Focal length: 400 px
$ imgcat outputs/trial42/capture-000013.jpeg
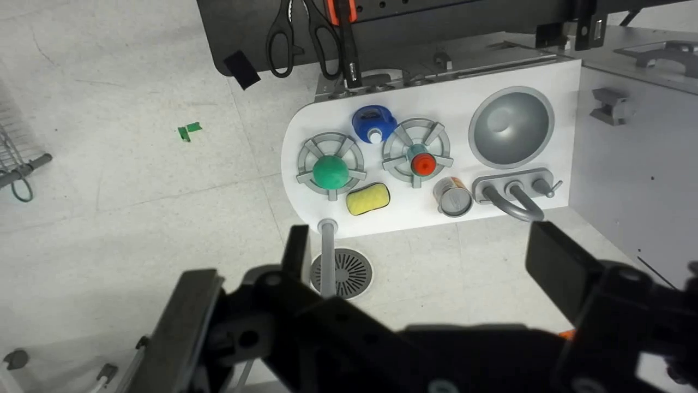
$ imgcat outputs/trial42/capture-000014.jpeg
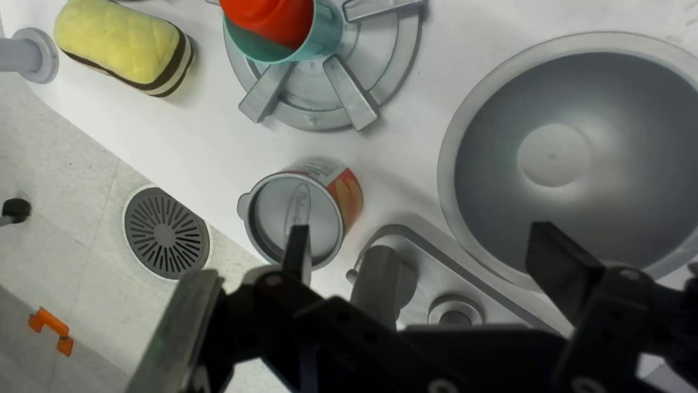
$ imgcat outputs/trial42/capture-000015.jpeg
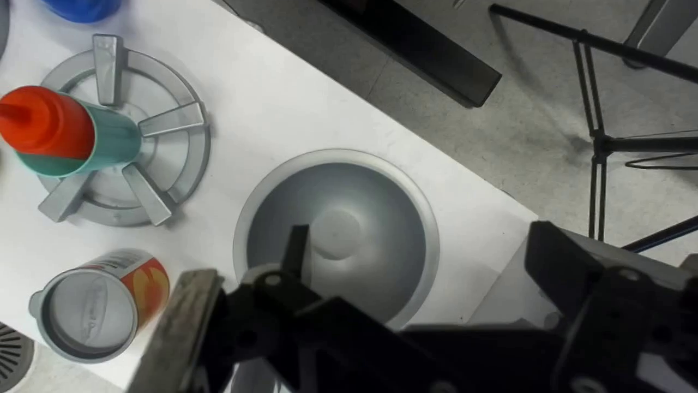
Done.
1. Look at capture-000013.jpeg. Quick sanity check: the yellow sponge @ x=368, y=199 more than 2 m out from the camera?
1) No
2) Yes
1)
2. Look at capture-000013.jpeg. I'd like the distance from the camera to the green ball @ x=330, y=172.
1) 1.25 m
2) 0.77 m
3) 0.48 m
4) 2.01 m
2)
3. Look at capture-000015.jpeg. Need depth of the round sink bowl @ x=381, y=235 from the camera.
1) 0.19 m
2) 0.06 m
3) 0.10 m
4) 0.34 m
4)
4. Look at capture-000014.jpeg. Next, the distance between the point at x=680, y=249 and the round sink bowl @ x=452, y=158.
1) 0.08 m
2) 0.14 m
2)
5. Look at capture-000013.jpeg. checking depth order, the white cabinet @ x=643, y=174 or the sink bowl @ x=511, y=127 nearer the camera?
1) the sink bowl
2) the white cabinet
2)
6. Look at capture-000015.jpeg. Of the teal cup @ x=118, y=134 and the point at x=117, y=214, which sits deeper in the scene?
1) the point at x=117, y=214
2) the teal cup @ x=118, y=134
1)
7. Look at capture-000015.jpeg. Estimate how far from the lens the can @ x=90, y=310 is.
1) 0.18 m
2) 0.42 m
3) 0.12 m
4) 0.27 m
4)
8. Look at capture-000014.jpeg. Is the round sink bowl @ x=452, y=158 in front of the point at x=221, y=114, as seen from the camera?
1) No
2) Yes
2)
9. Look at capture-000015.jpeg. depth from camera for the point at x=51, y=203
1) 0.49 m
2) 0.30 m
2)
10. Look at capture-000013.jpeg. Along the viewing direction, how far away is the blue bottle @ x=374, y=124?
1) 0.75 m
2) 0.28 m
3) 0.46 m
1)
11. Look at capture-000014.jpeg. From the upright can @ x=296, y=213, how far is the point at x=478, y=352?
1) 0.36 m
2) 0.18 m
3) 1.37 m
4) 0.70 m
2)
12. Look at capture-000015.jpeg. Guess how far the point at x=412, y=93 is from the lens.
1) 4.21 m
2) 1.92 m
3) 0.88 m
3)
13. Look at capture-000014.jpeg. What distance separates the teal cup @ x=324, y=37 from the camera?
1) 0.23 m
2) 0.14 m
1)
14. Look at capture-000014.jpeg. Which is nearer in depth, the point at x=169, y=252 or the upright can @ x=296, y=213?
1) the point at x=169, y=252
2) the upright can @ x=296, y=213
2)
